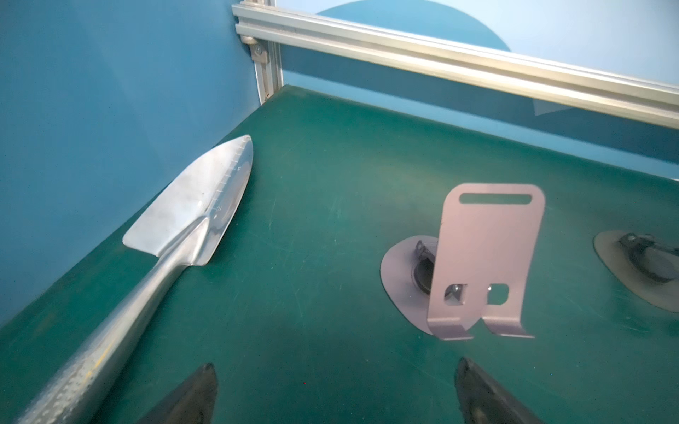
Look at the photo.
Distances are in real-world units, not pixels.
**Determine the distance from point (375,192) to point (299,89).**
Point (299,89) lies at a distance from point (375,192) of about 24.6 centimetres.

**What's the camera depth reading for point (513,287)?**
From the lens, point (513,287) is about 14.0 centimetres away.

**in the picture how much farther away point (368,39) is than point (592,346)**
The offset in depth of point (368,39) relative to point (592,346) is 11.7 centimetres.

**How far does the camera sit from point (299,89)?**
The z-distance from the camera to point (299,89) is 38.8 centimetres.

